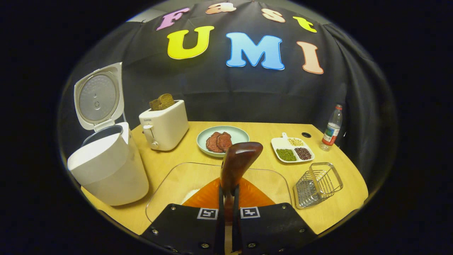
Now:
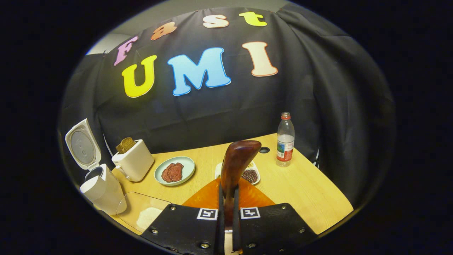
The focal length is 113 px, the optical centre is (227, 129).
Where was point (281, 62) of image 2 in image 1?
[326, 66]
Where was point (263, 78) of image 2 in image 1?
[310, 74]
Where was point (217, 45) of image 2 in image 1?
[275, 35]
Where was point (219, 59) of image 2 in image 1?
[277, 47]
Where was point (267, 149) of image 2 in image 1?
[308, 135]
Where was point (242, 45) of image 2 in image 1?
[297, 42]
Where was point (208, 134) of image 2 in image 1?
[252, 112]
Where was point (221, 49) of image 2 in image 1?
[280, 39]
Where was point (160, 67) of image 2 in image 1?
[215, 37]
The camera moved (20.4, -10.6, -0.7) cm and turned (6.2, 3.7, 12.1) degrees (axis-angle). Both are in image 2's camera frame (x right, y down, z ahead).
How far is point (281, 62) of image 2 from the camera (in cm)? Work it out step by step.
Same point in image 1: (326, 66)
Lens distortion: too large to triangulate
Depth by eye ≈ 54.7 cm
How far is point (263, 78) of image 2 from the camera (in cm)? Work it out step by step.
Same point in image 1: (310, 74)
Lens distortion: too large to triangulate
Depth by eye ≈ 58.9 cm
